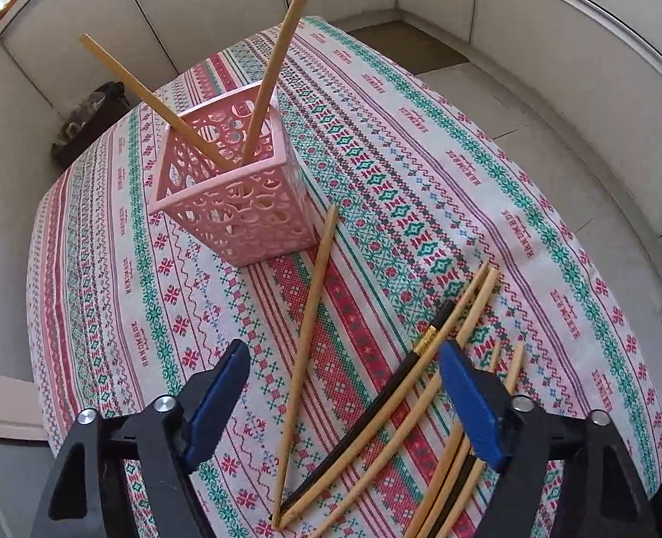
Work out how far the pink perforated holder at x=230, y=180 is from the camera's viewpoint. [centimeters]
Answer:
12.5 centimeters
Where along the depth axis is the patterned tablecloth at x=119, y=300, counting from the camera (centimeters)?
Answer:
22.8 centimeters
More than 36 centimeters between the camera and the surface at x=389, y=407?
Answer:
Nope
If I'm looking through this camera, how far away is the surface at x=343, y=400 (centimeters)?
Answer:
17.4 centimeters
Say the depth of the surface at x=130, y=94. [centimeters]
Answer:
65.5 centimeters
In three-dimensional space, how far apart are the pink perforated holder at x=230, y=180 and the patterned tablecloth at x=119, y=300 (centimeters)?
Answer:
19.8 centimeters
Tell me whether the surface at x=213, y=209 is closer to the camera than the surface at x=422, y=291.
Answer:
Yep
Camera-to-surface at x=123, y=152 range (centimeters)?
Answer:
30.4 centimeters
